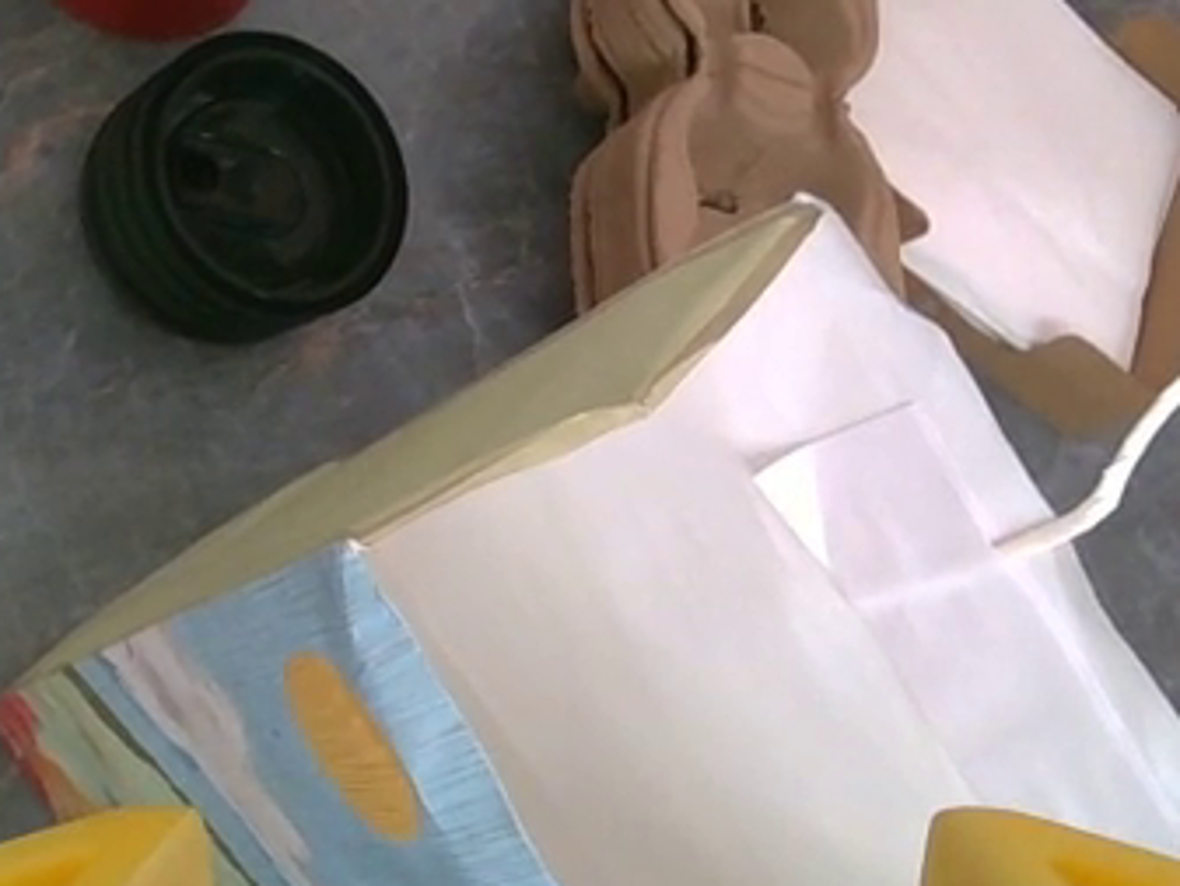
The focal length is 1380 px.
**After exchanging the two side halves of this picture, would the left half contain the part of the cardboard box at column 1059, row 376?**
Yes.

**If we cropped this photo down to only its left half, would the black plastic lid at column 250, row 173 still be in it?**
Yes.

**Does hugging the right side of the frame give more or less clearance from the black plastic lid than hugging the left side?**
More.

